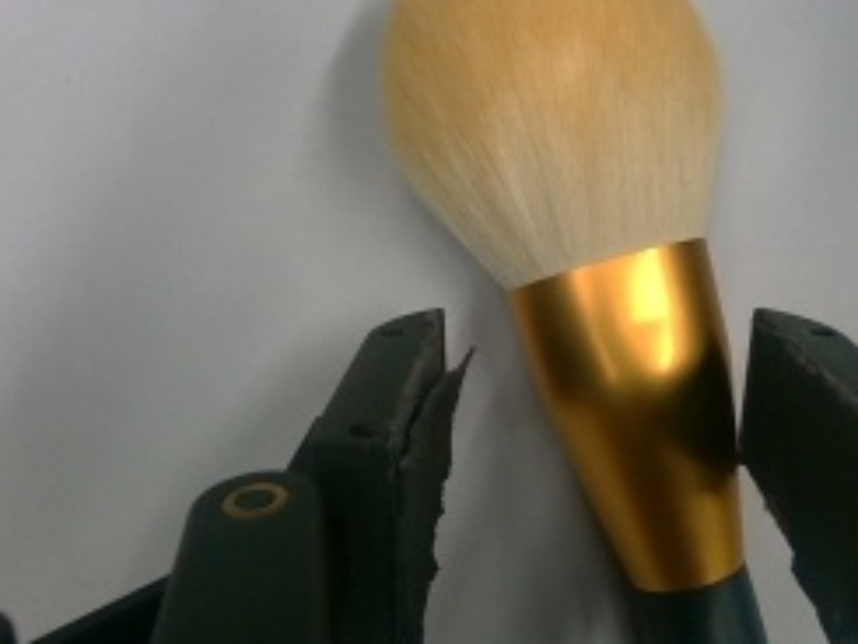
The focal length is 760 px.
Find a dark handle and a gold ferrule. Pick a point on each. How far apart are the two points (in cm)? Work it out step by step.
Dark handle: pixel (698, 628), depth: about 9.1 cm
Gold ferrule: pixel (618, 320), depth: about 8.7 cm
Offset across the image: about 3.8 cm
Depth offset = 9.1 - 8.7 = 0.4 cm
Distance = sqrt(offset across the image^2 + depth offset^2) = sqrt(3.8^2 + 0.4^2) = 3.8 cm
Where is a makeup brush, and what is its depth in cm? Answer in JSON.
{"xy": [551, 64], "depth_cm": 7.9}
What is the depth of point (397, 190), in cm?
11.8
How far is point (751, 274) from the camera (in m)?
0.125
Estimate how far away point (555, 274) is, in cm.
8.7
